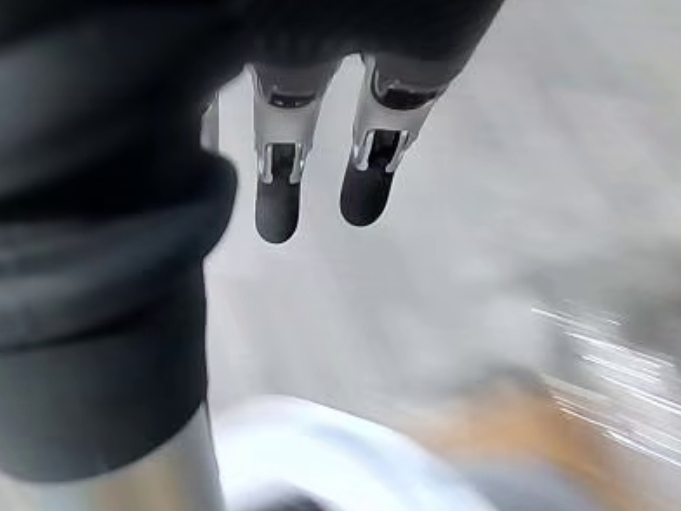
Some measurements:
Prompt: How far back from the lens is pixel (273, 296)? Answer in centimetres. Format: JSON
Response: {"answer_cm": 72.1}

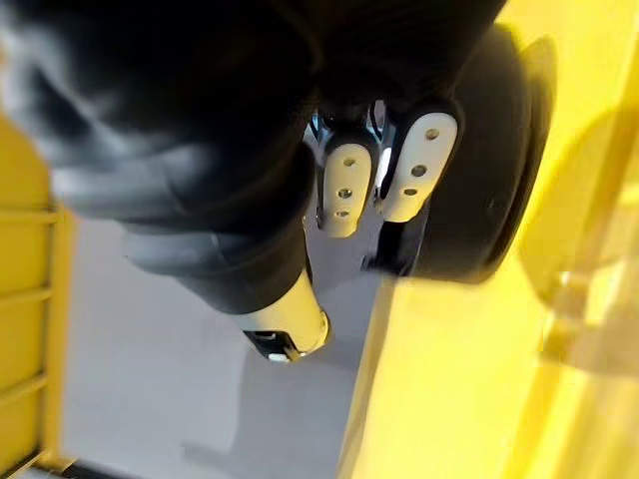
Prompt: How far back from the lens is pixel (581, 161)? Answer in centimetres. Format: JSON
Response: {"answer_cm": 13.3}

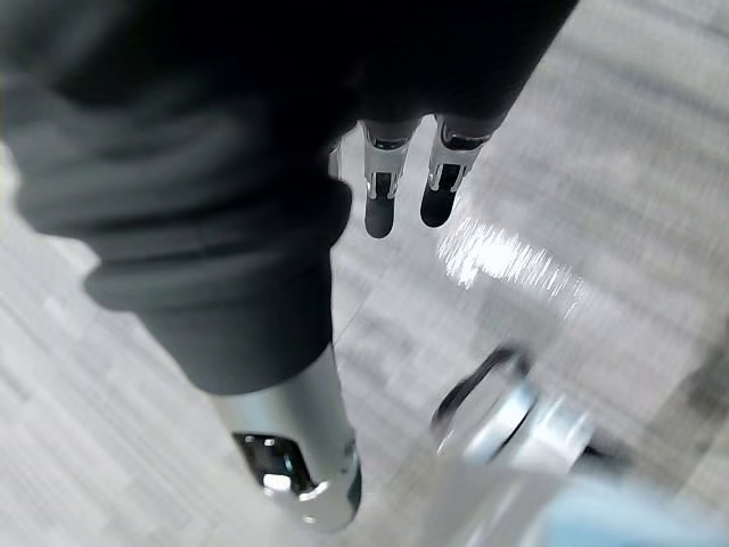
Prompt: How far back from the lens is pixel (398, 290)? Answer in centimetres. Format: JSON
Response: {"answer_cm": 54.8}

